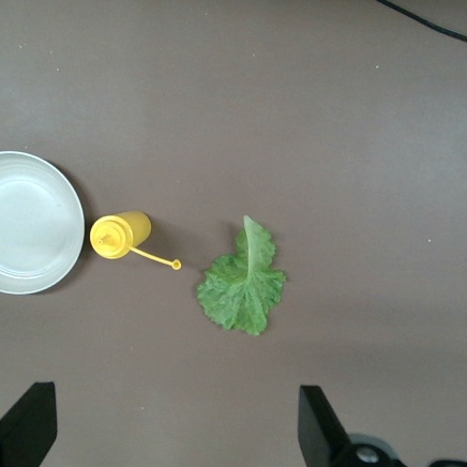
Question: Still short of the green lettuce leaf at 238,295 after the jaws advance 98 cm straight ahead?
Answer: no

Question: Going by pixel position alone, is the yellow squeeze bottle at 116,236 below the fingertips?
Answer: no

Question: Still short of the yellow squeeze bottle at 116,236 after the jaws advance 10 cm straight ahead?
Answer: yes

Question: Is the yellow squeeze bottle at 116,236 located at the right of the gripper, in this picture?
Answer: no

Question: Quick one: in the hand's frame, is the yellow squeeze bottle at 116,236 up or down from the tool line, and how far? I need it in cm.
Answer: up 3.5 cm

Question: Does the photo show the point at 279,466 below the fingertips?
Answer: yes

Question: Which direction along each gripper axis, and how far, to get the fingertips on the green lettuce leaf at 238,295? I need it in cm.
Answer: right 5.7 cm, then down 6.0 cm, then forward 41.3 cm

